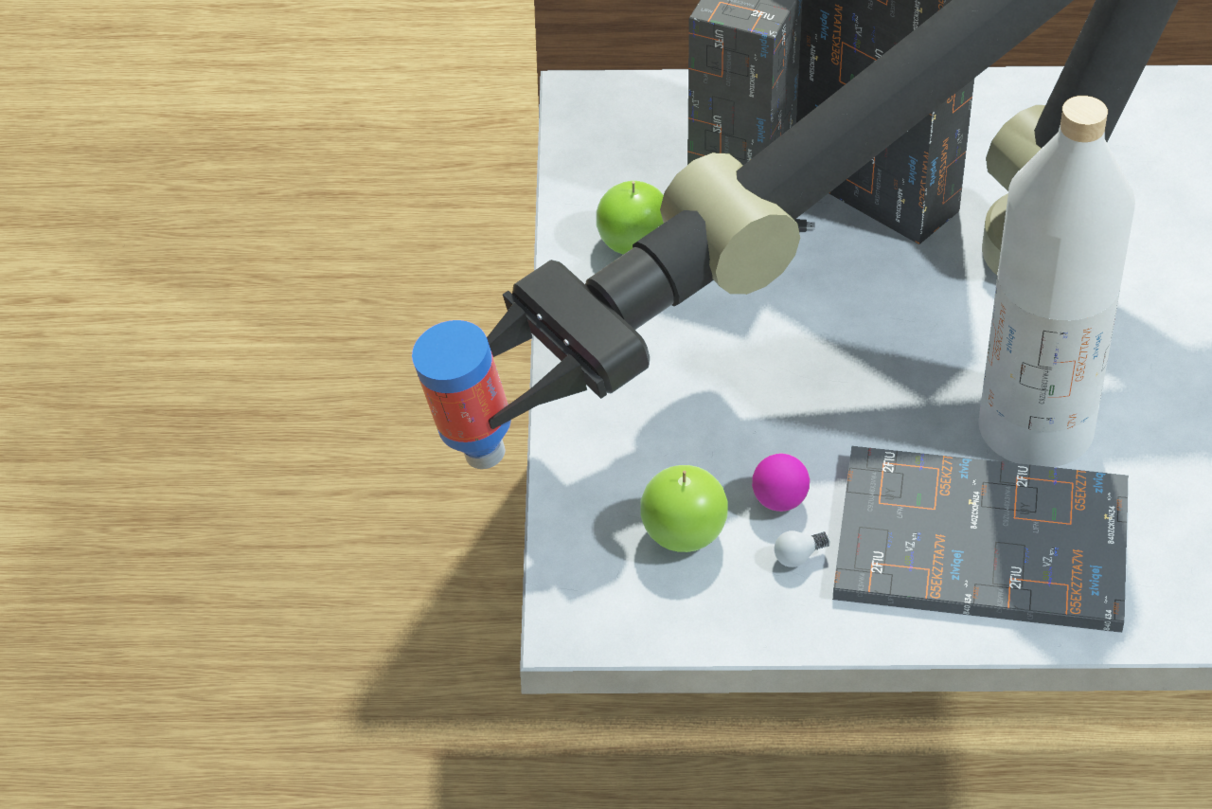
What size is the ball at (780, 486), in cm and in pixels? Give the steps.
Physical size ~ 4.2 cm
Edges: (780, 454), (780, 511)
Size in the image = 511 - 454 = 57 px
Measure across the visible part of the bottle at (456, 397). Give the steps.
Physical size ~ 5.3 cm
Edges: (429, 407), (501, 383)
Size in the image = sqrt((501 - 429)**2 + (407 - 383)**2) = 76 px
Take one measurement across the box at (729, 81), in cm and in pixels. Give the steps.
Physical size ~ 9.2 cm
Edges: (689, 81), (798, 83)
Size in the image = sqrt((798 - 689)**2 + (83 - 81)**2) = 109 px
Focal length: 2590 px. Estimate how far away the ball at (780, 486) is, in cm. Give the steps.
Distance from the camera = focal length * physical size / size in the image = 2590 * 4.2 / 57 = 190.8 cm
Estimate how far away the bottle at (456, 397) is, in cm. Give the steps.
Distance from the camera = focal length * physical size / size in the image = 2590 * 5.3 / 76 = 180.6 cm
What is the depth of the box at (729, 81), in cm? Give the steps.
Distance from the camera = focal length * physical size / size in the image = 2590 * 9.2 / 109 = 218.6 cm
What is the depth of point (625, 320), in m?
1.874
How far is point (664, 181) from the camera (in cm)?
217.9
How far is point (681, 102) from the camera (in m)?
2.250
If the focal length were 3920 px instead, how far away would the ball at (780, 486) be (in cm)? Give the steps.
Distance from the camera = focal length * physical size / size in the image = 3920 * 4.2 / 57 = 288.8 cm
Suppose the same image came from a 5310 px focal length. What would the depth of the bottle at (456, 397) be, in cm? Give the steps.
Distance from the camera = focal length * physical size / size in the image = 5310 * 5.3 / 76 = 370.3 cm
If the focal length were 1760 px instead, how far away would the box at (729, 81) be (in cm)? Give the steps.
Distance from the camera = focal length * physical size / size in the image = 1760 * 9.2 / 109 = 148.6 cm
